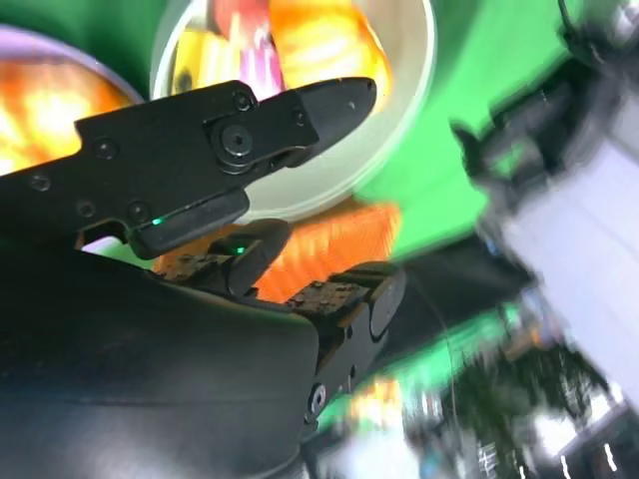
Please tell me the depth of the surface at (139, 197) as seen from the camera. The depth is 71 mm.
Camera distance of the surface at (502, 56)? 450 mm or so.
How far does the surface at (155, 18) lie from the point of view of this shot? 248 mm.
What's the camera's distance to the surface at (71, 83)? About 236 mm.
